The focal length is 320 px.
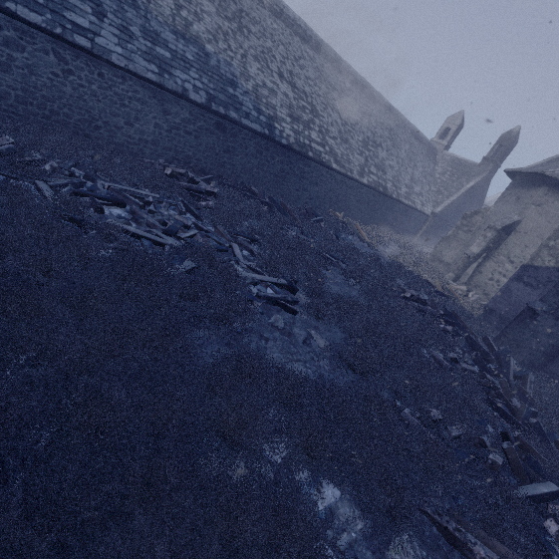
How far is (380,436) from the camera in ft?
15.1

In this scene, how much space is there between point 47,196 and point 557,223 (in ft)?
69.8

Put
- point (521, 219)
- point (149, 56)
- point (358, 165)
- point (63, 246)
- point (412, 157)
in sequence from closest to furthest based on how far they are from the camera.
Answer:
point (63, 246)
point (149, 56)
point (521, 219)
point (358, 165)
point (412, 157)

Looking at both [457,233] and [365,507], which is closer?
[365,507]

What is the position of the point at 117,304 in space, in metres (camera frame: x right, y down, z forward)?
(-2.28, 0.35, 4.38)

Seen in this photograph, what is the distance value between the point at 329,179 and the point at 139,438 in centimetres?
1781

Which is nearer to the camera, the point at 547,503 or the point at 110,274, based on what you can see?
the point at 110,274

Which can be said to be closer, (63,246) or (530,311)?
(63,246)

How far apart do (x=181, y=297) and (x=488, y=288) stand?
18.6 meters

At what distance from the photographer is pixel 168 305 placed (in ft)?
16.6

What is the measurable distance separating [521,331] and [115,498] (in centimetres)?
1265

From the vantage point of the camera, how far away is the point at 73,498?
2.51 metres

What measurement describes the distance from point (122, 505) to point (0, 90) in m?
11.2

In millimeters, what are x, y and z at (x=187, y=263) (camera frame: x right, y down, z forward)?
(-1943, -339, 6640)

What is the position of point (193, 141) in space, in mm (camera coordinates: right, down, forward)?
(-3436, -5482, 12553)

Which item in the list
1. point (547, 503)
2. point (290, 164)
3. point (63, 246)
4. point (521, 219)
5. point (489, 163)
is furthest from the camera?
point (489, 163)

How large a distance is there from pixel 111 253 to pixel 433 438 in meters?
6.19

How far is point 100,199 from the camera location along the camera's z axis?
7.38 m

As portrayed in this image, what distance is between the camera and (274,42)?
53.5 feet

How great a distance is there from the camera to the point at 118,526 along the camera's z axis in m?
2.42

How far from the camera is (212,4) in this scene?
13.2 m

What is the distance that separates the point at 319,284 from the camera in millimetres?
8896

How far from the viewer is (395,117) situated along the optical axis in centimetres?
2793
